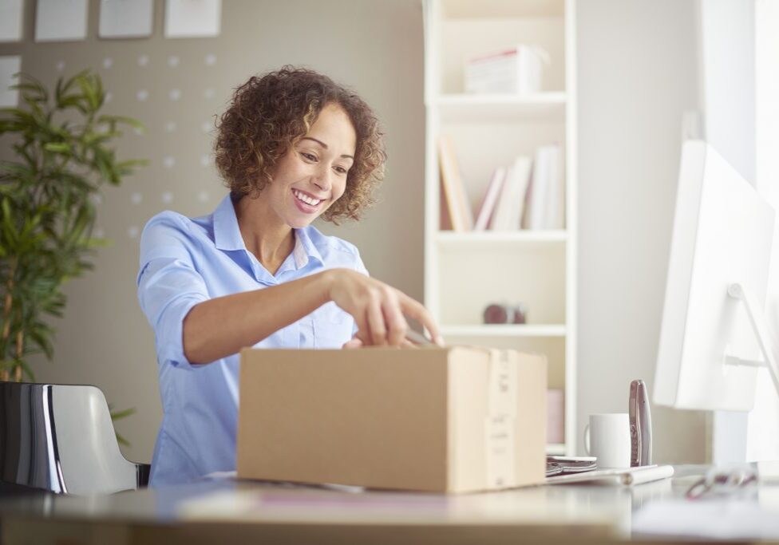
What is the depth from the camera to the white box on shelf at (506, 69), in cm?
281.8
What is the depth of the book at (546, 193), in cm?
276.4
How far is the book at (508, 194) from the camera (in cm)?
279.3
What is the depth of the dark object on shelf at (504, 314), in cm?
280.3
